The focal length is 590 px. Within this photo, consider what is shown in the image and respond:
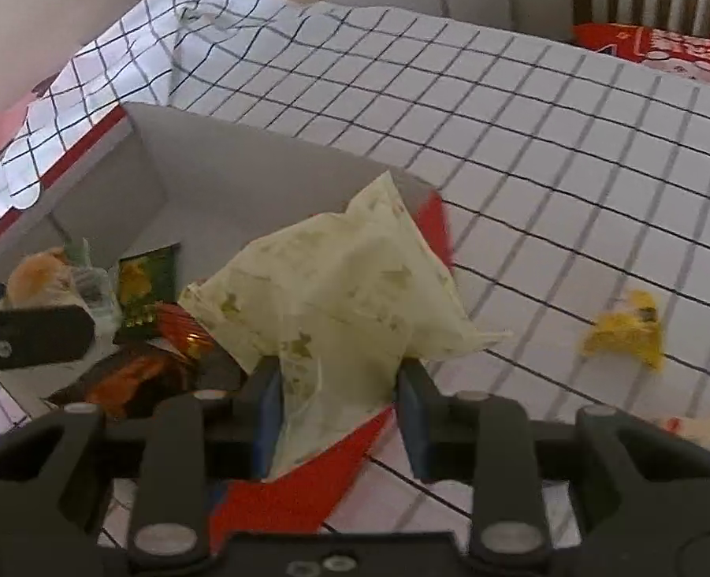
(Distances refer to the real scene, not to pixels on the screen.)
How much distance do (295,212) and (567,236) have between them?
19.0 cm

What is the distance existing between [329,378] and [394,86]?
0.443 metres

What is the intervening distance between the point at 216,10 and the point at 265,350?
65.1 centimetres

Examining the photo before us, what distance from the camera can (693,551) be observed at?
52 millimetres

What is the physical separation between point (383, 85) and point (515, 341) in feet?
0.970

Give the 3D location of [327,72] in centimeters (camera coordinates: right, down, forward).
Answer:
(-2.8, -21.7, 56.2)

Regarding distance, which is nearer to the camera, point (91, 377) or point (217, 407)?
point (217, 407)

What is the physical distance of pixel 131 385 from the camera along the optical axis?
319 mm

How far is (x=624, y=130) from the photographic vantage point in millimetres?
432

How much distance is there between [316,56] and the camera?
58.3 cm

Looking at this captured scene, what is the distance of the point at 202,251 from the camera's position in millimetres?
450

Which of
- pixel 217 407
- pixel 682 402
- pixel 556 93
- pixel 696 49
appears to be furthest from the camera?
pixel 696 49

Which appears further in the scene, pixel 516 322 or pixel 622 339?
pixel 516 322

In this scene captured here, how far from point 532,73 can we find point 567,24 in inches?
29.80

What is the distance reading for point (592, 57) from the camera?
1.616ft

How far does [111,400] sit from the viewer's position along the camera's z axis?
0.310 m

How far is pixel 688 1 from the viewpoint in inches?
33.45

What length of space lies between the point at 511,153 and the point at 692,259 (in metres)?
0.166

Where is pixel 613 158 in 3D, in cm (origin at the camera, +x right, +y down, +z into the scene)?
(20.3, -9.9, 41.9)

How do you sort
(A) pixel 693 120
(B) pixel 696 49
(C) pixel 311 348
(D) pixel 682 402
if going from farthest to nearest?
(B) pixel 696 49, (A) pixel 693 120, (D) pixel 682 402, (C) pixel 311 348

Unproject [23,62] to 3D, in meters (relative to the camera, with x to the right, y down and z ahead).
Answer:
(-0.469, -0.308, 0.684)

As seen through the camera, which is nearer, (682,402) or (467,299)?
(682,402)

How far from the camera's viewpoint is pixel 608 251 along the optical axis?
0.373 m
